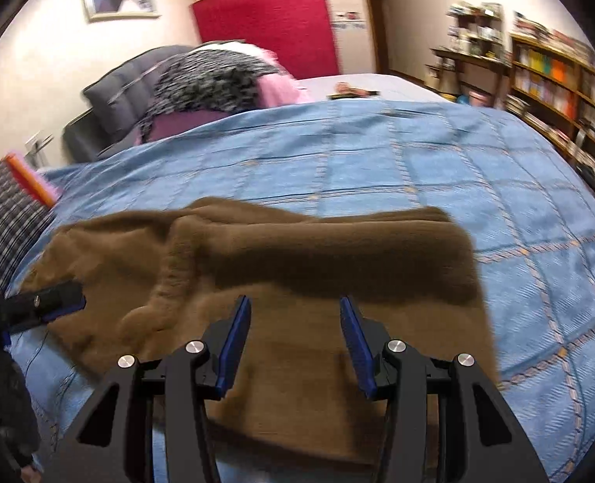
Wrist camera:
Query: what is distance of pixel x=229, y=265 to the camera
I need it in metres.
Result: about 0.178 m
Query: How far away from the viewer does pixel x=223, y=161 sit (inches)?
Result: about 17.2 in
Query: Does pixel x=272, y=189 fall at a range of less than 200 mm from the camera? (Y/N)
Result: N
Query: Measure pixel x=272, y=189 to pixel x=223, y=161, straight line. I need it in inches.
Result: about 6.5 in
